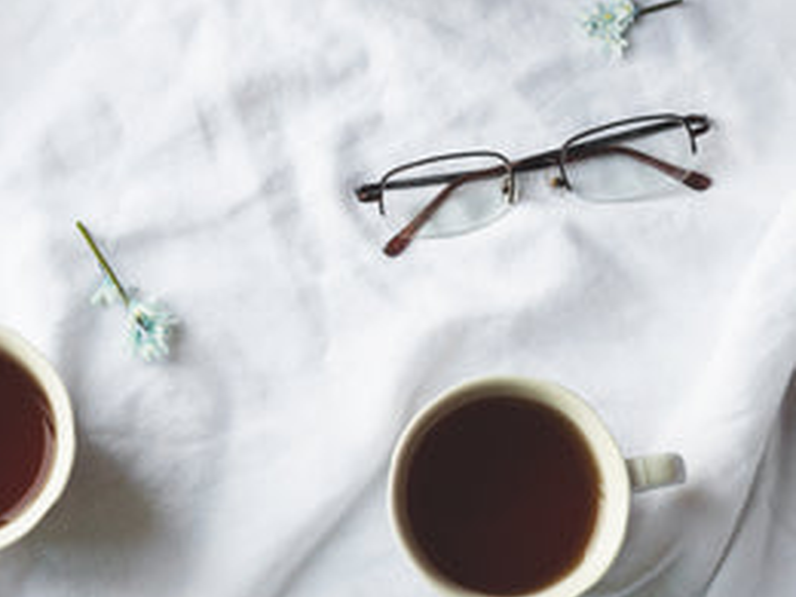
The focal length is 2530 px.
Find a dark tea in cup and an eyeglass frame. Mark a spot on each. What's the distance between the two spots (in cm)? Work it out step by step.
Dark tea in cup: at (515, 494), depth: about 97.2 cm
Eyeglass frame: at (537, 166), depth: about 100.3 cm
Difference in the image plane: about 12.9 cm
Depth difference = 100.3 - 97.2 = 3.1 cm
Distance = sqrt(difference in the image plane^2 + depth difference^2) = sqrt(12.9^2 + 3.1^2) = 13.3 cm
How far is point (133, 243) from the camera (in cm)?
100.9
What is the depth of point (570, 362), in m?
1.00
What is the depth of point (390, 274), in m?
1.00
